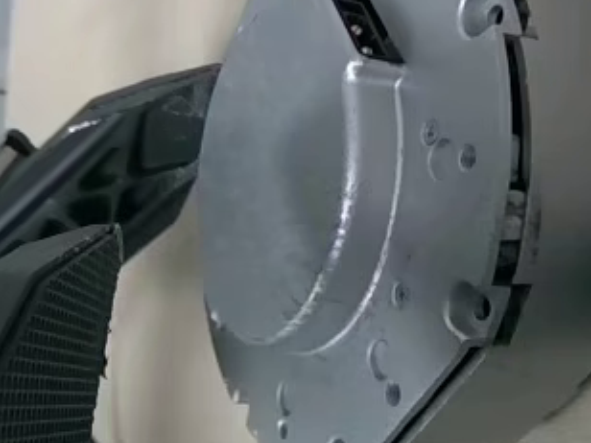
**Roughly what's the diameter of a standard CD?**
About 12 cm.

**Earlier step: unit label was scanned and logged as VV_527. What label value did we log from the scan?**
VV_527

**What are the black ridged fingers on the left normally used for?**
They're normally used for gripping and holding objects.

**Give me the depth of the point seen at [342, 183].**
The range from the camera to the point seen at [342, 183] is 0.098 m.

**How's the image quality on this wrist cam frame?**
A bit soft and low-res.

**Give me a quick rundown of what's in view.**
A large grey metal part with a raised rounded section, screw holes and slots along its edge fills most of the frame. Two black gripper fingers come in from the left, one with a textured pad. The background is a plain beige surface.

